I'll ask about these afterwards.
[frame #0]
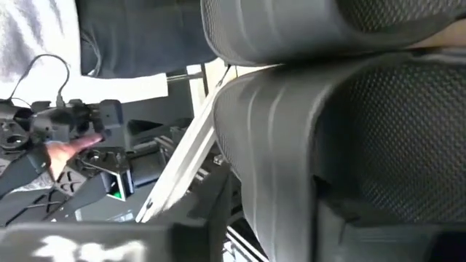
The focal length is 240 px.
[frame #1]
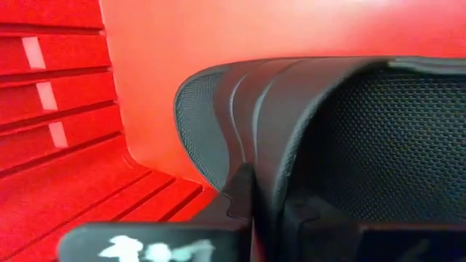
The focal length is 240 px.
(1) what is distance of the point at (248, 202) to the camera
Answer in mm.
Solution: 67 millimeters
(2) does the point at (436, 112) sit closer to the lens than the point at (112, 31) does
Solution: yes
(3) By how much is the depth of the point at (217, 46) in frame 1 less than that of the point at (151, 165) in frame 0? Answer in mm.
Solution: 212 millimeters
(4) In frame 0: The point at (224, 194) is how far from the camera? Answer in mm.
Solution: 80 millimeters
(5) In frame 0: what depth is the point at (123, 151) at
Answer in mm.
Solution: 354 millimeters
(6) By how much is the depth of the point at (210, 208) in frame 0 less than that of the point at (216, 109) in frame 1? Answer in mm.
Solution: 91 millimeters
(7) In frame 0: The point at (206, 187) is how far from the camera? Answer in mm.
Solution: 78 millimeters
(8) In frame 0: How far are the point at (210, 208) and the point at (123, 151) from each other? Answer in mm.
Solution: 331 millimeters
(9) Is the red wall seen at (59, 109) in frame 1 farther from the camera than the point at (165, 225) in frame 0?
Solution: yes
